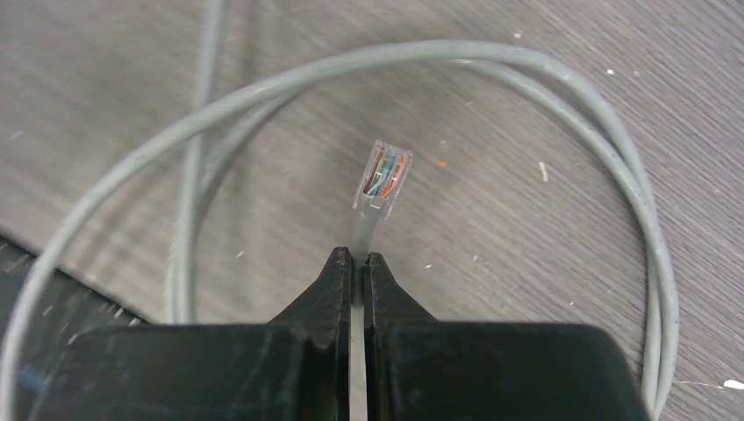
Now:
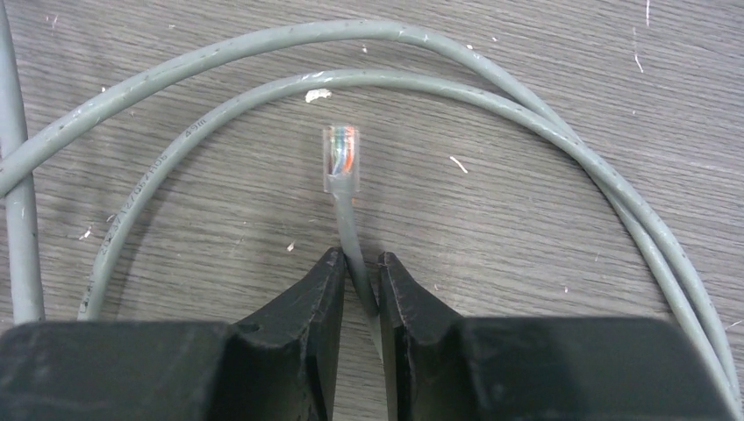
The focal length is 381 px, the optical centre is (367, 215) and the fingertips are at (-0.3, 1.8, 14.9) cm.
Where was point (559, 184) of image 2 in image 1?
[615, 222]
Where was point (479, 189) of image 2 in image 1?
[548, 199]
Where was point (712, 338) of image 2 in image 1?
[661, 378]
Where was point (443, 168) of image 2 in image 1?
[528, 169]
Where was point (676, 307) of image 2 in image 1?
[648, 351]
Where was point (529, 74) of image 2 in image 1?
[648, 119]
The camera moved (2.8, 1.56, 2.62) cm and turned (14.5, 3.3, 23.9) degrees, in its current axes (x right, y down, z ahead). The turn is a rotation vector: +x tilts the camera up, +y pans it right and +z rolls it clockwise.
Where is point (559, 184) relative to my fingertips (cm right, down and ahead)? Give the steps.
Same point in image 1: (615, 222)
Lens distortion: small
Without the rotation = (615, 222) rotated by (-14.5, -3.3, -23.9) degrees = (588, 221)
Shift in y = 221 − 184 = 37 px
Pixels from centre = 221 − 215 = 6 px
Depth = (focal length × move down − pixels from centre × move ahead) ÷ shift = (381 × 1.56 − 6 × 2.62) ÷ 37 = (594.36 − 15.72) ÷ 37 = 578.64 ÷ 37 = 15.6 cm
Right of the camera = (x − centre x) × depth ÷ focal length = (559 − 367) × 15.6 ÷ 381 = 7.9 cm
Down from the camera = (y − centre y) × depth ÷ focal length = (184 − 215) × 15.6 ÷ 381 = -1.3 cm
From the fingertips = (right, down, depth) − fingertips = (7.9, -1.3, 15.6) − (-0.3, 1.8, 14.9) = (8.2, -3.1, 0.7) cm
Would the fingertips close on that exact spot? no
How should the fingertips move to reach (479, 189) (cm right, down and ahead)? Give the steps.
Same point in image 1: (548, 199)
Lens distortion: small
Without the rotation = (548, 199) rotated by (-14.5, -3.3, -23.9) degrees = (520, 226)
Shift in x = 520 − 479 = 41 px
Pixels from centre = 520 − 367 = 153 px
Depth = (focal length × move right − pixels from centre × move ahead) ÷ shift = (381 × 2.8 − 153 × 2.62) ÷ 41 = (1066.8 − 400.86) ÷ 41 = 665.94 ÷ 41 = 16.2 cm
Right of the camera = (x − centre x) × depth ÷ focal length = (479 − 367) × 16.2 ÷ 381 = 4.8 cm
Down from the camera = (y − centre y) × depth ÷ focal length = (189 − 215) × 16.2 ÷ 381 = -1.1 cm
From the fingertips = (right, down, depth) − fingertips = (4.8, -1.1, 16.2) − (-0.3, 1.8, 14.9) = (5.1, -2.9, 1.3) cm
Would the fingertips close on that exact spot? no
